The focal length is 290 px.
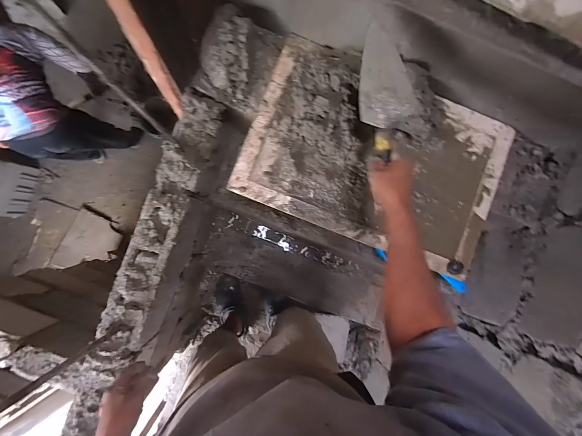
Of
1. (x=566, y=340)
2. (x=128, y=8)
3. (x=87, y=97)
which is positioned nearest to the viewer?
(x=128, y=8)

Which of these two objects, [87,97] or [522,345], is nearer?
[522,345]

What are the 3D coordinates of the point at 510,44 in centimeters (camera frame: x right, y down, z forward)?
(44.1, -35.0, 59.3)

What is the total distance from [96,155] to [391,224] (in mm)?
2674

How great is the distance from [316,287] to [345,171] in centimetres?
61.0

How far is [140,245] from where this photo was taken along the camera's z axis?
0.696 meters

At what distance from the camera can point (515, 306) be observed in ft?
2.481

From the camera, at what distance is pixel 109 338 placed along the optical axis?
66.4cm

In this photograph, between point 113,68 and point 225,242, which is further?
point 113,68

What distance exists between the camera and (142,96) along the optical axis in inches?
92.76

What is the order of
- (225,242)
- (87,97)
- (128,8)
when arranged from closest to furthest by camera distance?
(128,8)
(225,242)
(87,97)

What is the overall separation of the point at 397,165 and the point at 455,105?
416mm

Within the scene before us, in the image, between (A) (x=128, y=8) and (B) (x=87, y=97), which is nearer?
(A) (x=128, y=8)

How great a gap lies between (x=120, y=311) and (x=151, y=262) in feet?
0.419

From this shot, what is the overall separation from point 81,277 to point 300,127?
184.4 centimetres

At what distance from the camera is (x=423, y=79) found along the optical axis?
2.163 ft

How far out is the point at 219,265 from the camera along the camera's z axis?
1.147 meters

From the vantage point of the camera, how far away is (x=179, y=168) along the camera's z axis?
703 millimetres

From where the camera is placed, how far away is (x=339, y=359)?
127.0cm

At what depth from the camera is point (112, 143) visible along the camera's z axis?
2019 mm

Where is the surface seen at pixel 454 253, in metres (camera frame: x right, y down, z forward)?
(0.408, 0.088, 0.737)

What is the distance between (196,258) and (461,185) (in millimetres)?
921

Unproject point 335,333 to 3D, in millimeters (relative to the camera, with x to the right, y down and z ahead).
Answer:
(190, 494, 1261)
